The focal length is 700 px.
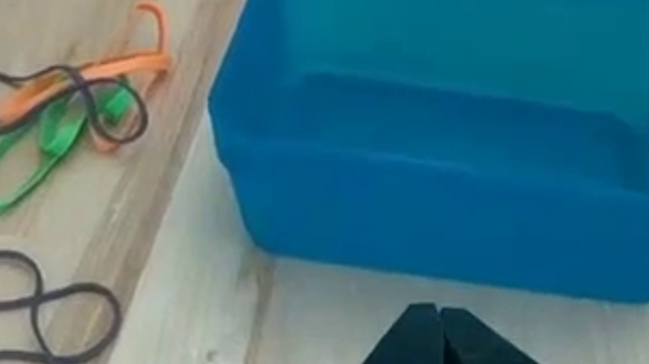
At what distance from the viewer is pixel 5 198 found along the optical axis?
27.8cm

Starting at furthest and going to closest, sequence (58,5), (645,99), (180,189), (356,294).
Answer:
(58,5) > (645,99) > (180,189) > (356,294)

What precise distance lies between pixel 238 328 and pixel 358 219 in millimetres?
57

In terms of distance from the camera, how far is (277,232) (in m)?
0.253

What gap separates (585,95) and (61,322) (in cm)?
24.3

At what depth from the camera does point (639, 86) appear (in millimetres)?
309

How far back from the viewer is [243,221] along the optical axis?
27.6 cm

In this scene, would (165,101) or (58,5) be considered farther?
(58,5)

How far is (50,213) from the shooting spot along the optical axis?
10.82 inches

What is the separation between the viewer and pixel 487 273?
0.254 meters

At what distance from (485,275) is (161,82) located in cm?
17.2

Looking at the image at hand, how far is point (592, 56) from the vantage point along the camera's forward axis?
1.009 ft

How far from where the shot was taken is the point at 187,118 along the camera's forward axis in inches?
12.32

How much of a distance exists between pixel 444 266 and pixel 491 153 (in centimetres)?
7.4

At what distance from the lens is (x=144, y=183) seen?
28.7cm

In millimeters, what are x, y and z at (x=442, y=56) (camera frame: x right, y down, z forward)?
(55, -58, 321)

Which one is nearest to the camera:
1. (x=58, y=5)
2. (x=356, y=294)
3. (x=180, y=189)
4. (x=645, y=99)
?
(x=356, y=294)

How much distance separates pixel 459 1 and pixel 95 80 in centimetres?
15.8

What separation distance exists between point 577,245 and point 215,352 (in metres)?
0.128

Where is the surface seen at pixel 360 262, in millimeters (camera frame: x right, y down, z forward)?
(14, 30, 260)

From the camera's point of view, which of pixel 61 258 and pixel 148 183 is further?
pixel 148 183

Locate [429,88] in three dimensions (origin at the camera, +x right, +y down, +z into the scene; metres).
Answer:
(0.051, -0.044, 0.332)

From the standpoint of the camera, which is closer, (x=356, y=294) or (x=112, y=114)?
(x=356, y=294)
